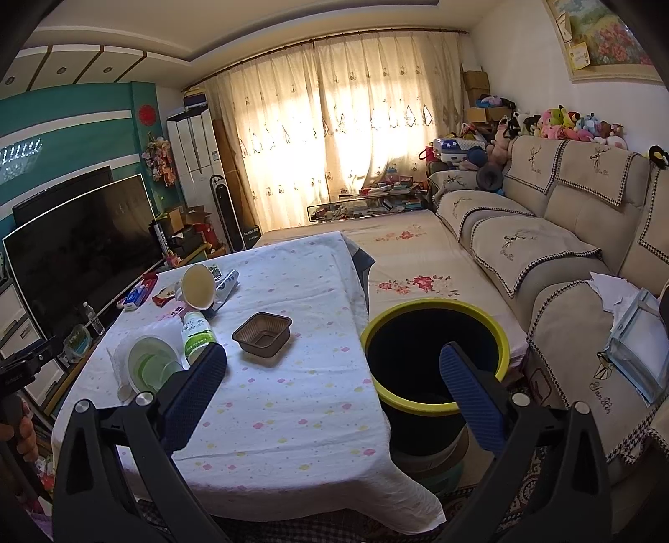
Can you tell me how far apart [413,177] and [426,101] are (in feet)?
3.039

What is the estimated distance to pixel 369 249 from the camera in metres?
1.844

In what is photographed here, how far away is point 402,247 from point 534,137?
1.426 metres

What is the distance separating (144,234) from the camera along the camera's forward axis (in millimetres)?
1789

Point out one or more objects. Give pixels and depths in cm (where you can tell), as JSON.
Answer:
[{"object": "yellow-rimmed black bin", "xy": [435, 355]}, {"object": "brown tray", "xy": [261, 334], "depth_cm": 35.1}]

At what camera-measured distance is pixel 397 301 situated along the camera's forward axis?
1240 mm

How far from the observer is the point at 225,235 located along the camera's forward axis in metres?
2.583

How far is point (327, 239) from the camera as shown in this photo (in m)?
0.617

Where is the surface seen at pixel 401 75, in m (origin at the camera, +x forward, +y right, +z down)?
(2.123, 0.761, -2.165)

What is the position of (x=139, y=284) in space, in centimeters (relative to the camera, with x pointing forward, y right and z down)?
(63.8, -60.1, 3.5)

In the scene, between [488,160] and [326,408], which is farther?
[488,160]

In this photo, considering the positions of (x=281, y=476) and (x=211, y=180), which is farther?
(x=211, y=180)

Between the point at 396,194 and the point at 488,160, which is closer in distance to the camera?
the point at 488,160

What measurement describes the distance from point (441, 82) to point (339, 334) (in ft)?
9.960

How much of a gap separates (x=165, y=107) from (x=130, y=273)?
6.632 ft

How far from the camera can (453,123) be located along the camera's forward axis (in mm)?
2296

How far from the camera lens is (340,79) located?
7.318 feet

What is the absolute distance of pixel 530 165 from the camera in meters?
1.311
